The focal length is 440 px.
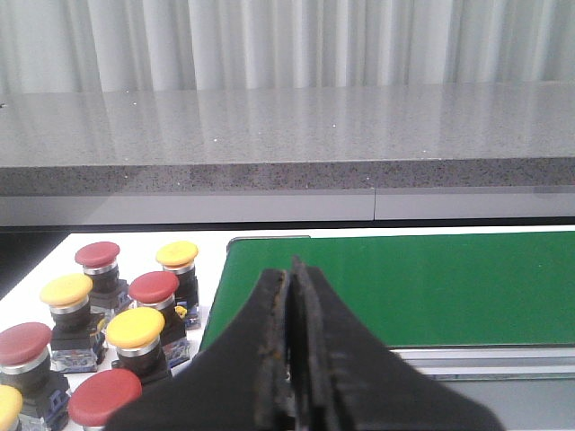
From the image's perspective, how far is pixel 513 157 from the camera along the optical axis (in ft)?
1.762

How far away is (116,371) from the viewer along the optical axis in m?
0.261

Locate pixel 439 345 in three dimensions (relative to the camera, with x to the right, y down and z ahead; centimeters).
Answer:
(9.6, 9.5, 28.1)

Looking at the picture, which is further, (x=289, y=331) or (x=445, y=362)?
(x=445, y=362)

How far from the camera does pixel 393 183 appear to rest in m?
0.560

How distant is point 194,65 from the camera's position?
1.007 meters

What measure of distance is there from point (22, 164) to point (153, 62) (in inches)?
20.10

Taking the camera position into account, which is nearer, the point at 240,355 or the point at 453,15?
the point at 240,355

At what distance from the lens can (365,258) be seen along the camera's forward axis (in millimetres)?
382

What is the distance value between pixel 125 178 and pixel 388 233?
0.347 meters

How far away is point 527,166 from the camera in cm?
54.0

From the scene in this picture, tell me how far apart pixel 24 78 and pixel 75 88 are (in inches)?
4.50

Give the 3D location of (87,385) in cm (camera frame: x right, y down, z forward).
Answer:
(-11.4, 10.8, 25.3)

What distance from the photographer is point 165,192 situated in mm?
581

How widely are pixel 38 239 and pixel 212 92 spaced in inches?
22.46

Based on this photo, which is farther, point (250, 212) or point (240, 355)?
point (250, 212)

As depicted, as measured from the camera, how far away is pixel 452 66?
99.3 centimetres
